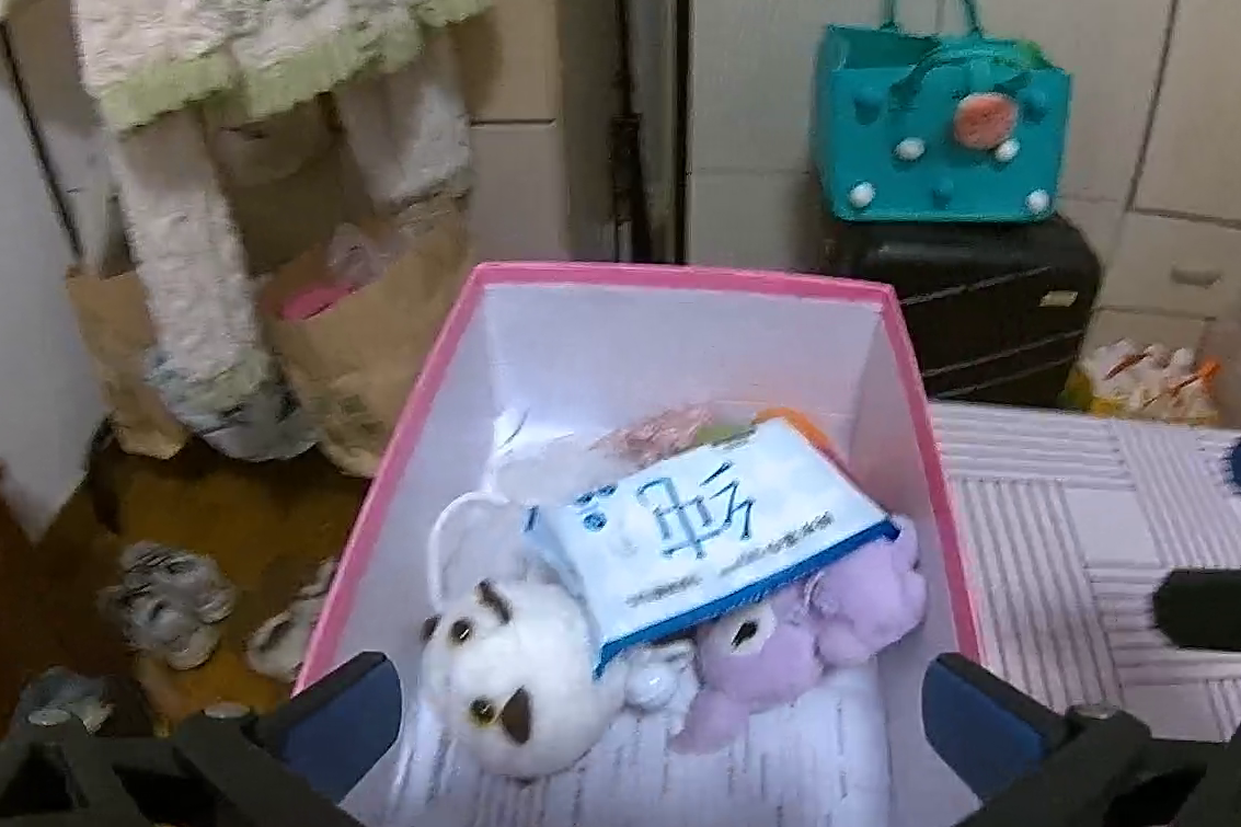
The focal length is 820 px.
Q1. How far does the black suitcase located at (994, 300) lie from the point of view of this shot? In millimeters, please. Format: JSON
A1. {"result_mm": 932}

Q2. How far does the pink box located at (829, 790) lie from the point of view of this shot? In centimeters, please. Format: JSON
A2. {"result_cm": 30.9}

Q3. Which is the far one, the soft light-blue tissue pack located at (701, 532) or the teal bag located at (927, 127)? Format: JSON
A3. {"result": "teal bag"}

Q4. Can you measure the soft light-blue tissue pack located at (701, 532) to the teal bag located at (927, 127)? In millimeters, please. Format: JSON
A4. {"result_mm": 733}

